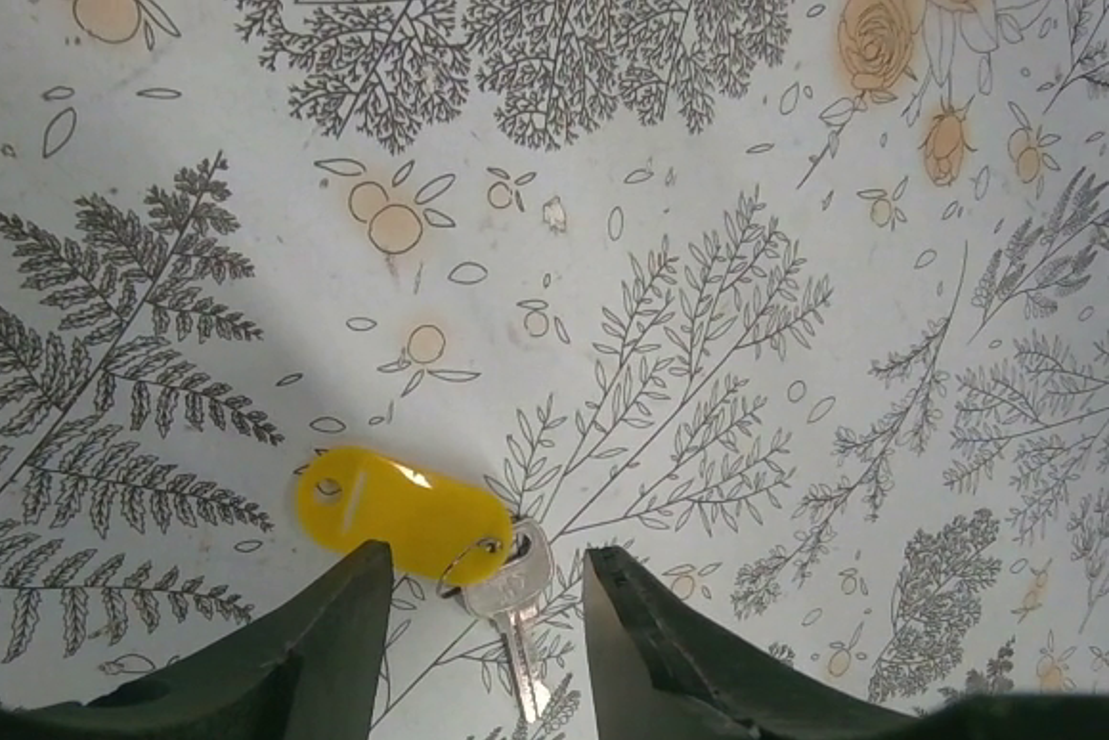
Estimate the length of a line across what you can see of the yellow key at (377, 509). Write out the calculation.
True span ≈ 4.8 cm
Edge pixels: (299, 483), (507, 552)
Apparent span = √((507 - 299)² + (552 - 483)²) = 219 px
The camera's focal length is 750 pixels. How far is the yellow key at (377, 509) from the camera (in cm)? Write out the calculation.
Distance from the camera = focal length · true span / apparent span = 750 · 4.8 / 219 = 16.4 cm
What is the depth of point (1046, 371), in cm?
24.8
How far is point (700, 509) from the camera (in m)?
0.20
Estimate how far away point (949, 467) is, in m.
0.24
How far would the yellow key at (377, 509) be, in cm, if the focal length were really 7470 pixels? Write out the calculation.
Distance from the camera = focal length · true span / apparent span = 7470 · 4.8 / 219 = 163.7 cm
